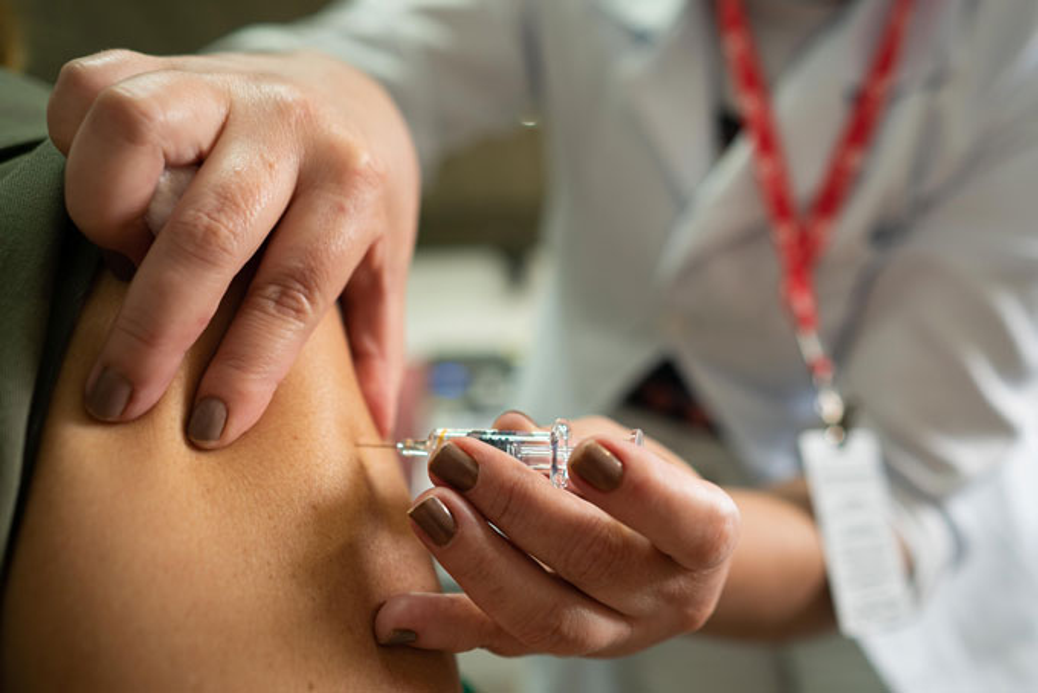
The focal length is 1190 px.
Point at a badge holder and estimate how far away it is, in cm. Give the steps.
Position in the image: (855, 527)
Opposite edges: (831, 390), (880, 631)
Apparent size = sqrt((880 - 831)**2 + (631 - 390)**2) = 246 px
Physical size ~ 12.0 cm
Distance = focal length * physical size / apparent size = 1190 * 12.0 / 246 = 58.0 cm
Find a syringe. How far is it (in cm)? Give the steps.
Position in the image: (512, 443)
Opposite edges: (362, 443), (640, 443)
Apparent size = 640 - 362 = 278 px
Physical size ~ 8.7 cm
Distance = focal length * physical size / apparent size = 1190 * 8.7 / 278 = 37.2 cm
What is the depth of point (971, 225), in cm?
63.7
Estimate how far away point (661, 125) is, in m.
0.73
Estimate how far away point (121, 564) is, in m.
0.35
